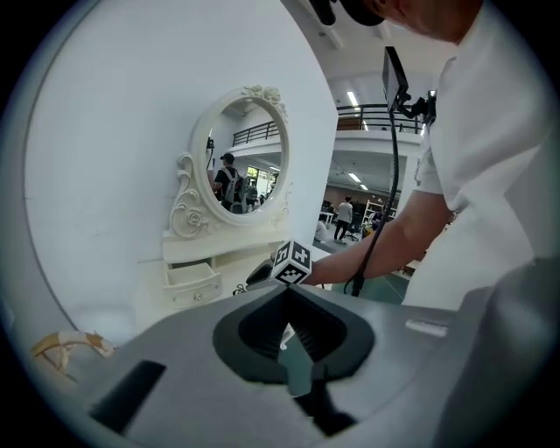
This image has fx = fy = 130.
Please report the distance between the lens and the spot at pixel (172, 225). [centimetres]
41.7 centimetres

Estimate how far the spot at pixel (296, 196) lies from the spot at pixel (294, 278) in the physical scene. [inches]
33.0 inches

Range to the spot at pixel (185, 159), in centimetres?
39.0 centimetres

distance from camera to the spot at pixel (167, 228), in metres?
0.430 metres

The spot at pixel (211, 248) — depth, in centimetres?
49.9 centimetres

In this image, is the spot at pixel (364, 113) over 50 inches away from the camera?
yes

